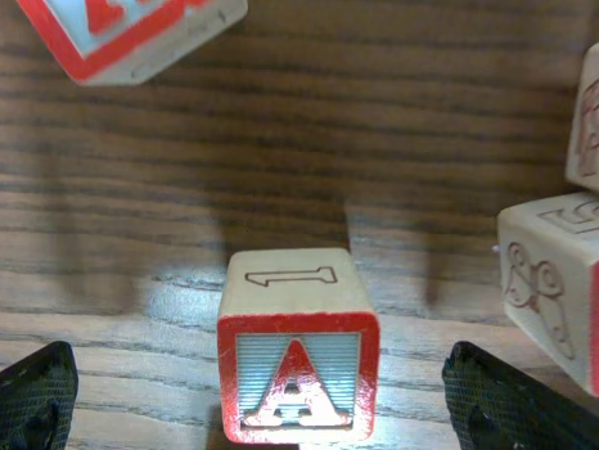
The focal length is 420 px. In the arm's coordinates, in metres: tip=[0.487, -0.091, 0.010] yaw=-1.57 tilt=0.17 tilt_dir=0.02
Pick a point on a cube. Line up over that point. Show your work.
Cube: pixel (297, 327)
Where the gripper would land: (252, 366)
Error right in the picture ≈ 0.008 m
Error up in the picture ≈ 0.020 m
Picture right, in the arm's axes = (cos(yaw), sin(yaw)) = (cos(-1.57), sin(-1.57)) = (0.001, -1.000)
Picture up, in the arm's axes = (-sin(yaw), cos(yaw)) = (1.000, 0.001)
Move = error right * picture right + error up * picture up = 0.008 * (0.001, -1.000) + 0.020 * (1.000, 0.001) = (0.020, -0.008) m
New position = tip + move = (0.487, -0.091) + (0.020, -0.008) = (0.507, -0.099) m
Distance to move = sqrt(0.020^2 + (-0.008)^2) = 0.022 m
Already lined up (within 0.02 m)? 0.022 >= 0.02, so no
